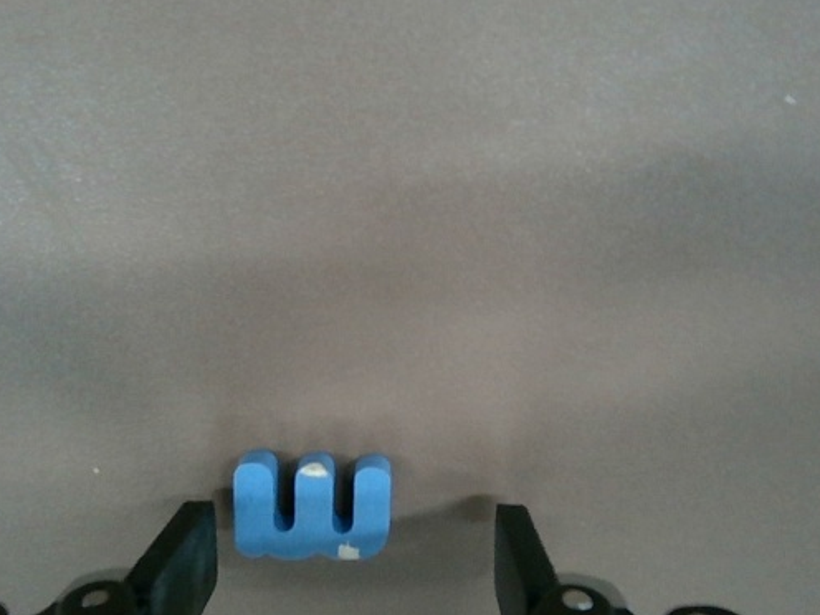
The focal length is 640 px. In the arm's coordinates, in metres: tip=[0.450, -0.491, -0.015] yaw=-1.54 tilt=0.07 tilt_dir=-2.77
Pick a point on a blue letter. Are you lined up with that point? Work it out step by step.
Blue letter: at (309, 506)
Going straight down, the gripper lands at: (353, 553)
Error right in the picture ≈ -0.008 m
Error up in the picture ≈ 0.020 m
Picture right, in the arm's axes = (cos(yaw), sin(yaw)) = (cos(-1.54), sin(-1.54)) = (0.031, -1.000)
Picture up, in the arm's axes = (-sin(yaw), cos(yaw)) = (1.000, 0.031)
Move = error right × picture right + error up × picture up = -0.008 × (0.031, -1.000) + 0.020 × (1.000, 0.031) = (0.020, 0.009) m
Goal = tip + move = (0.450, -0.491) + (0.020, 0.009) = (0.470, -0.482) m
Length of the move = √(0.020² + 0.009²) = 0.022 m
Lined up (within 0.02 m)? 0.022 ≥ 0.02, so no
